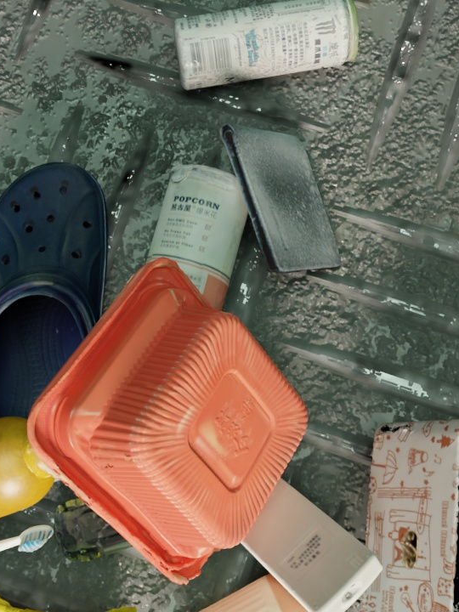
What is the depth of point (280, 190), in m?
0.60
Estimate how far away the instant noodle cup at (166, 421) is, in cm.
51.8
